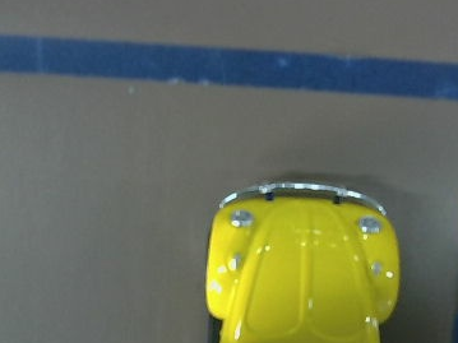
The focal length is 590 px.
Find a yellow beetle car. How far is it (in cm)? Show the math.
Pixel: (304, 254)
Edge pixels: (220, 337), (379, 337)
Size in the image = 379 - 220 = 159 px
True size ≈ 3.7 cm
Depth = focal length * true size / size in the image = 590 * 3.7 / 159 = 13.7 cm
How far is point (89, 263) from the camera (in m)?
0.17
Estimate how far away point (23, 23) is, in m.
0.17
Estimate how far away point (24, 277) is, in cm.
17.2
